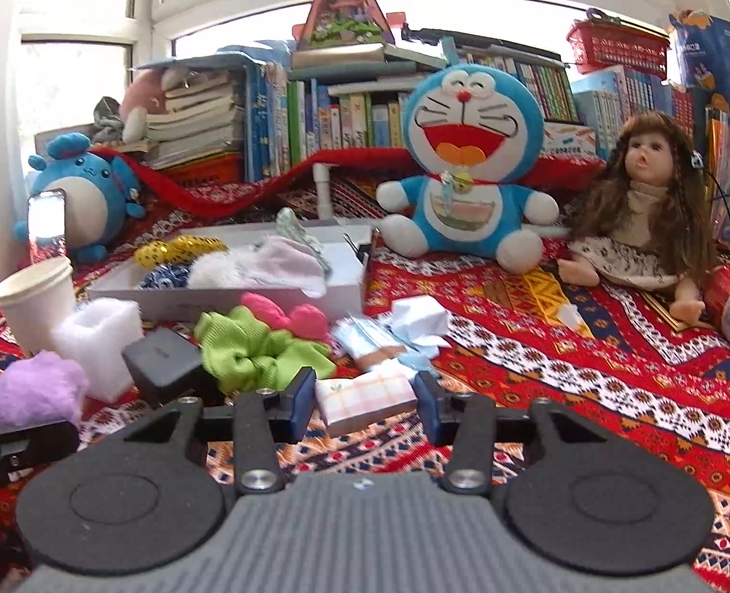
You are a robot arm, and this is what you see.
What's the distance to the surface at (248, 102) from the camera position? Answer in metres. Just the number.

0.519

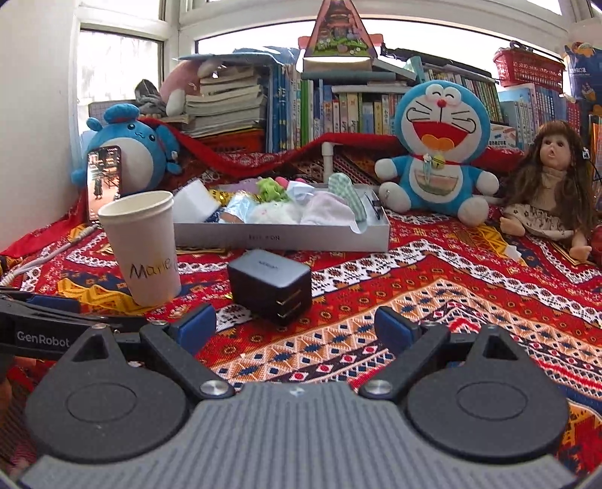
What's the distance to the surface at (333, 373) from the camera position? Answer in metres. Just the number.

0.169

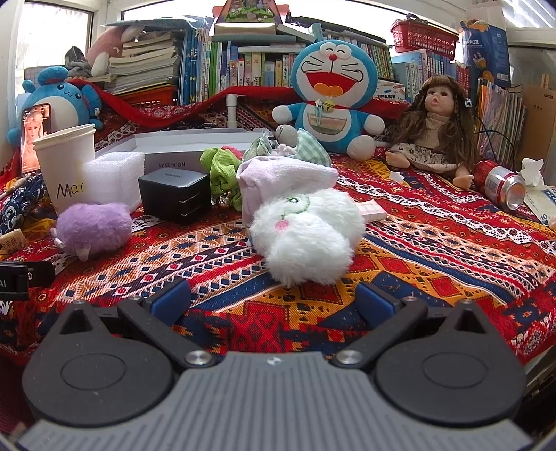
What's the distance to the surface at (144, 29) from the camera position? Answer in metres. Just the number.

0.472

